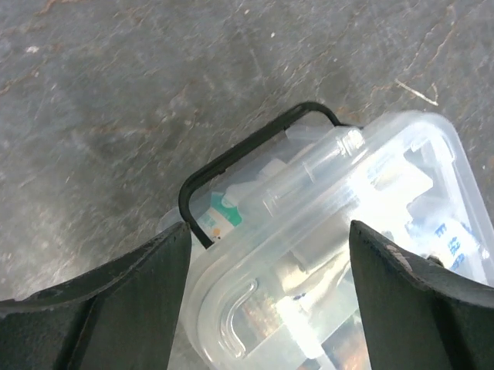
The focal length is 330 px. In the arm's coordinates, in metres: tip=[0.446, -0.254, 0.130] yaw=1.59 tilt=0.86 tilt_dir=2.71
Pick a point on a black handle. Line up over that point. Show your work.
Black handle: pixel (214, 169)
Spot straight below the gripper: (268, 227)
Error right in the image ≈ 0.010 m (measured parallel to the ground, though from here the point appears left of the landing spot)
Error up in the image ≈ 0.018 m
Image right, in the arm's axes = (cos(yaw), sin(yaw)) = (cos(1.59), sin(1.59)) = (-0.019, 1.000)
Image up, in the arm's axes = (-sin(yaw), cos(yaw)) = (-1.000, -0.019)
Move = error right * image right + error up * image up = 0.010 * (-0.019, 1.000) + 0.018 * (-1.000, -0.019) = (-0.018, 0.010) m
Goal = tip + move = (0.446, -0.254) + (-0.018, 0.010) = (0.428, -0.244) m
Distance to move = sqrt((-0.018)^2 + 0.010^2) = 0.021 m
Lined up before the move (within 0.02 m)? 0.021 >= 0.02, so no
